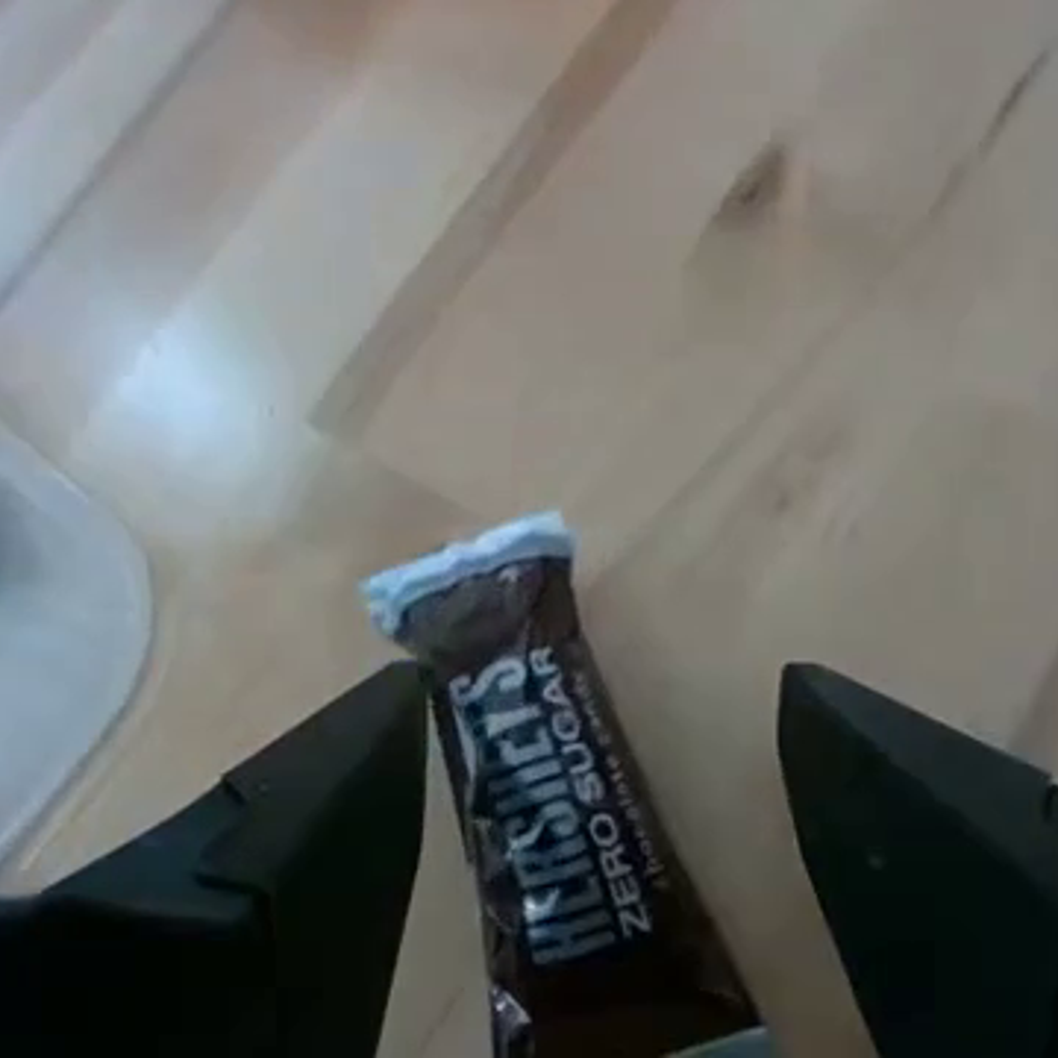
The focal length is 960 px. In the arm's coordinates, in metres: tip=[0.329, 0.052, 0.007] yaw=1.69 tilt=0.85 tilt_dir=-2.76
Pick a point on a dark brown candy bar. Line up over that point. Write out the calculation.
Dark brown candy bar: at (606, 956)
Going straight down, the gripper lands at: (611, 710)
Gap right in the image ≈ -0.002 m
Gap up in the image ≈ -0.026 m
Image right, in the arm's axes = (cos(yaw), sin(yaw)) = (cos(1.69), sin(1.69)) = (-0.119, 0.993)
Image up, in the arm's axes = (-sin(yaw), cos(yaw)) = (-0.993, -0.119)
Move = gap right × image right + gap up × image up = -0.002 × (-0.119, 0.993) + (-0.026) × (-0.993, -0.119) = (0.026, 0.001) m
Target = tip + move = (0.329, 0.052) + (0.026, 0.001) = (0.355, 0.053) m
Distance to move = √(0.026² + 0.001²) = 0.026 m
Already lined up (within 0.02 m)? 0.026 ≥ 0.02, so no
